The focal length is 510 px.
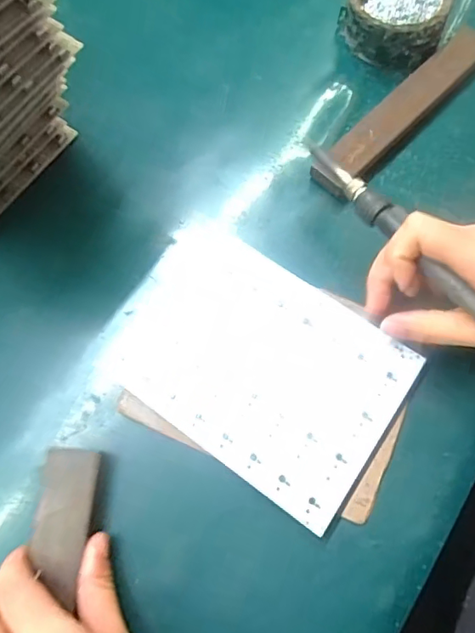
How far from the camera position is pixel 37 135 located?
375mm

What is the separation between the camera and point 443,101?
0.396 meters

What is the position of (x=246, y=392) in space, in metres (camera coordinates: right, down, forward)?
(0.006, 0.048, 0.331)

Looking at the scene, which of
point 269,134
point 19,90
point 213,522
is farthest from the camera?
point 269,134

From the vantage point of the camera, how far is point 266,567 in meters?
0.311

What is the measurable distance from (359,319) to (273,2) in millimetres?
311

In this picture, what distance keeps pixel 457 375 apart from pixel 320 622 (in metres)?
0.166

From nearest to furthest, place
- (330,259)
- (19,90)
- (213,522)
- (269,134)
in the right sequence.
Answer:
(19,90)
(213,522)
(330,259)
(269,134)

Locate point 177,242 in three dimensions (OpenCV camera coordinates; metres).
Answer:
(-0.045, -0.056, 0.382)

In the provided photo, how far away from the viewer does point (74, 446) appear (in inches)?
13.12

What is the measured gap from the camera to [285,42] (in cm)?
43.7

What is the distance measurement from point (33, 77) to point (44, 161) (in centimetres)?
10.9

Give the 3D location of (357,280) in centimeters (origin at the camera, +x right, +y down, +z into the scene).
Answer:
(8.6, -2.6, 36.4)

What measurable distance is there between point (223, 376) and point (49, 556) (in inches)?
5.45

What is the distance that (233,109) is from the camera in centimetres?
40.9

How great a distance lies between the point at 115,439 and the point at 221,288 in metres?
0.119

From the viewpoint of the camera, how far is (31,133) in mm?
370

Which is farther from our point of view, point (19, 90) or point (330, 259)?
point (330, 259)

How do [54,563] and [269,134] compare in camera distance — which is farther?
[269,134]

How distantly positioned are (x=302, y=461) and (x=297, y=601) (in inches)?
2.97

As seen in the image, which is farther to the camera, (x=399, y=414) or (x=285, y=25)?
(x=285, y=25)

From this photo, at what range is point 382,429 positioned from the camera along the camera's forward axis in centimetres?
31.8

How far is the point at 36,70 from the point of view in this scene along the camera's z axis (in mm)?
293
